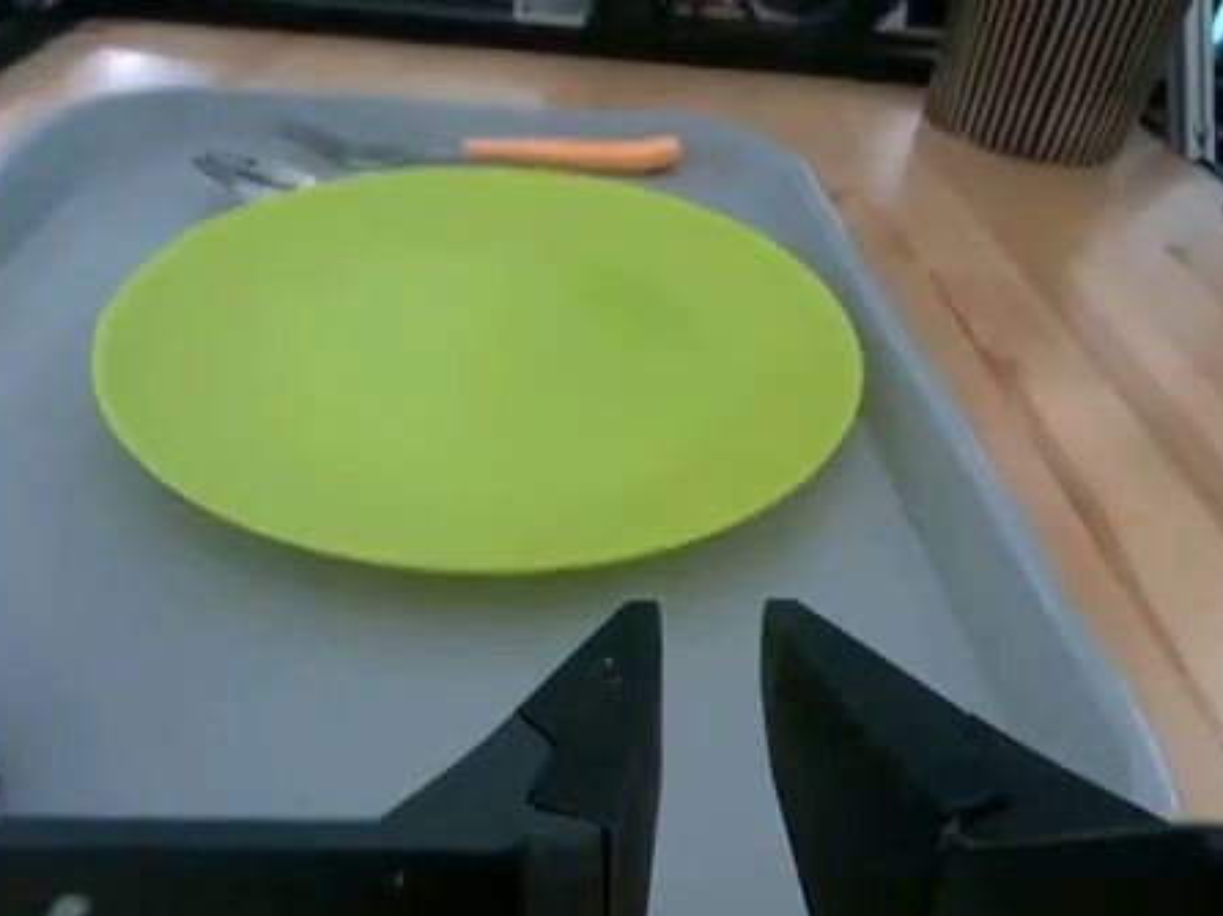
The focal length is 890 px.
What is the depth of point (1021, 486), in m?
0.284
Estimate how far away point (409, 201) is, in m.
0.359
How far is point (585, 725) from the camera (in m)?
0.073
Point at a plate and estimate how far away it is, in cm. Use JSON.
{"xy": [462, 368], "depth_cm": 29.2}
